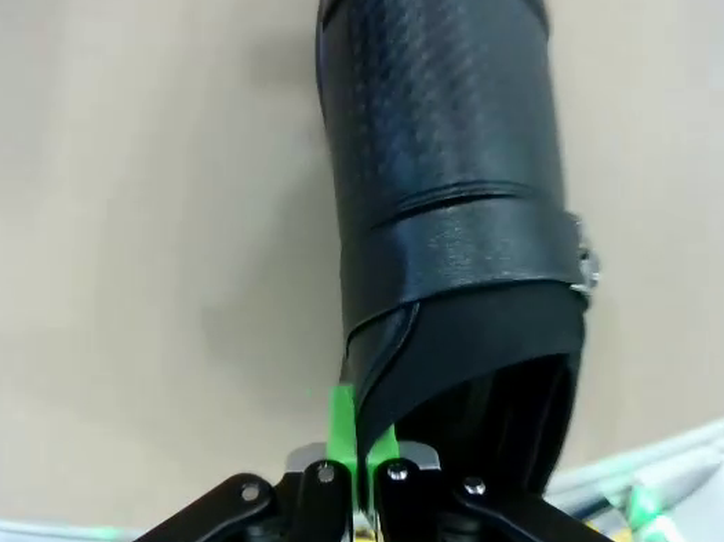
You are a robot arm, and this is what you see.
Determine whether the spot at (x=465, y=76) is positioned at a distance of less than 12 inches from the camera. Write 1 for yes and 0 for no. 1
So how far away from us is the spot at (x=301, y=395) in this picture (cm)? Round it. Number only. 23
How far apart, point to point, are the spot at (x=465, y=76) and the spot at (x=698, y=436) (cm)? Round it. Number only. 56
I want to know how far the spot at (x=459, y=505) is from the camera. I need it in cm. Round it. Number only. 9
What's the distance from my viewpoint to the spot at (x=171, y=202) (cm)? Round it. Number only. 20
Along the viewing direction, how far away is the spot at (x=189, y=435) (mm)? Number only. 233
